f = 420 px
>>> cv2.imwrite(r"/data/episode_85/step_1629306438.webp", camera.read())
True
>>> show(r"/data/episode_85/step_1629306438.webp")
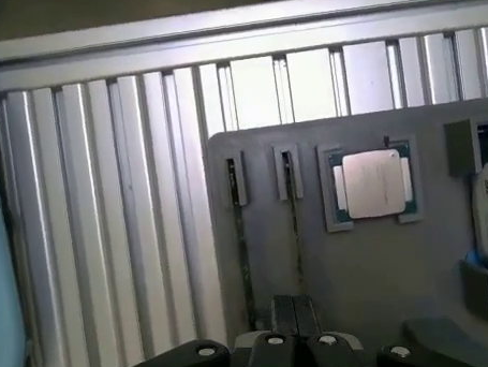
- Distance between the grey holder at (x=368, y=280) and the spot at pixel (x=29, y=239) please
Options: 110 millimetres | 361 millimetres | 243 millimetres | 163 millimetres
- 243 millimetres
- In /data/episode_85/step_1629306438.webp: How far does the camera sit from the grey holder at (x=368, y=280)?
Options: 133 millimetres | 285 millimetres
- 285 millimetres
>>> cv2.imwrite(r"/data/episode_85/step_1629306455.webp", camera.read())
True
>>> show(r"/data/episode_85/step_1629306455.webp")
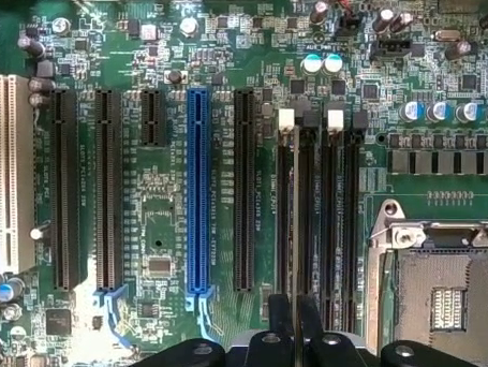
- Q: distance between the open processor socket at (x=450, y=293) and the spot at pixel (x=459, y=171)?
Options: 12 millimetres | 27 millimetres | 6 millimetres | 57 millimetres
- 57 millimetres
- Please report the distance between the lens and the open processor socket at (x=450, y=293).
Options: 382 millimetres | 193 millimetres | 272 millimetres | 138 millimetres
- 193 millimetres
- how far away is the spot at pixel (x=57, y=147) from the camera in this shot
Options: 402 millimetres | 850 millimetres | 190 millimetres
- 190 millimetres
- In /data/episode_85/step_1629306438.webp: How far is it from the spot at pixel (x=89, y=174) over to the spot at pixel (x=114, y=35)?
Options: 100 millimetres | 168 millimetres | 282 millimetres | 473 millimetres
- 100 millimetres
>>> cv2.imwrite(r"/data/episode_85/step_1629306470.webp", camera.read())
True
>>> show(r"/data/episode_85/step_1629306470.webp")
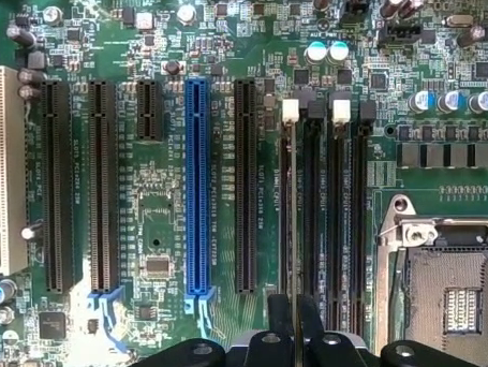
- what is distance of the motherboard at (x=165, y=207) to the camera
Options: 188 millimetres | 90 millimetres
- 188 millimetres
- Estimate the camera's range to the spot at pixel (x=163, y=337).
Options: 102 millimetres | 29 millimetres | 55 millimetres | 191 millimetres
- 191 millimetres
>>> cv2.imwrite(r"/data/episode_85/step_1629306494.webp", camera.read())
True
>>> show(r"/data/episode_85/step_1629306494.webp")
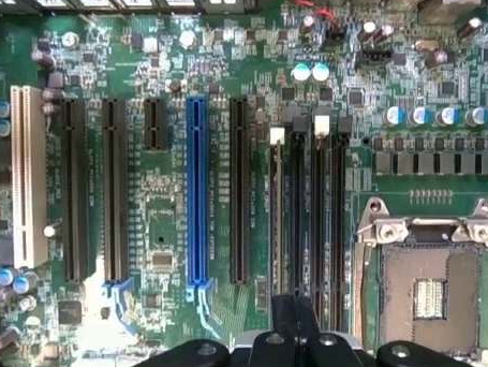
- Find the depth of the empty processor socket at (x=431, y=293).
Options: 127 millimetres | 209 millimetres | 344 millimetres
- 209 millimetres
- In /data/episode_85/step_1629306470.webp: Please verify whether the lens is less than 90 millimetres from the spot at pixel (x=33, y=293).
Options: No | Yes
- No
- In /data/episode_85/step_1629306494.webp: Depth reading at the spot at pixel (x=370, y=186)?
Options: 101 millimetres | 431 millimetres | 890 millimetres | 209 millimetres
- 209 millimetres
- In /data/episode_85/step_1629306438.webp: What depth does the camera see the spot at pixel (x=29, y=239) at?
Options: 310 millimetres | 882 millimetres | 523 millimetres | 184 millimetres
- 310 millimetres
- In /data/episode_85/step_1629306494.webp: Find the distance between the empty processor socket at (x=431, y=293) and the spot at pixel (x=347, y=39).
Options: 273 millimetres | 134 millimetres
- 134 millimetres
